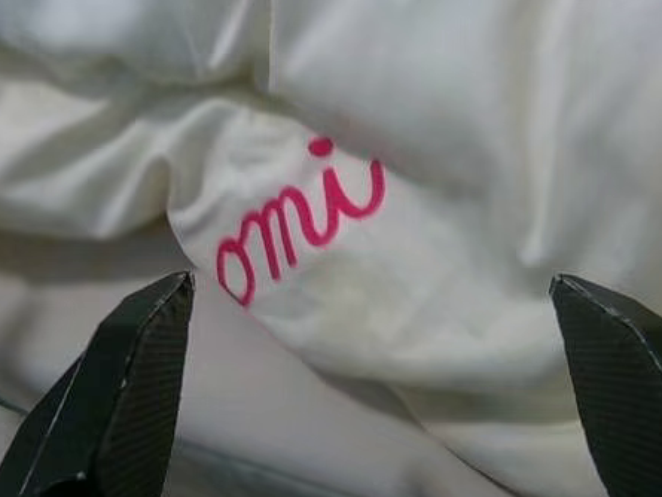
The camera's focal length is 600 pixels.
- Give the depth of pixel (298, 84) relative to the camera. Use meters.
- approx. 0.163 m
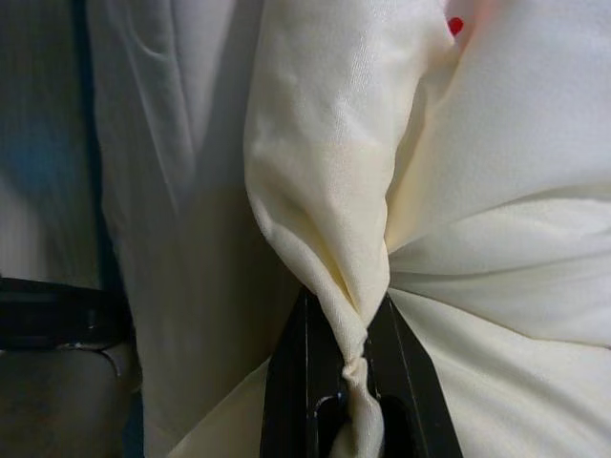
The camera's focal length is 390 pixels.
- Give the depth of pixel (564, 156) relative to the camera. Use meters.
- approx. 0.079 m
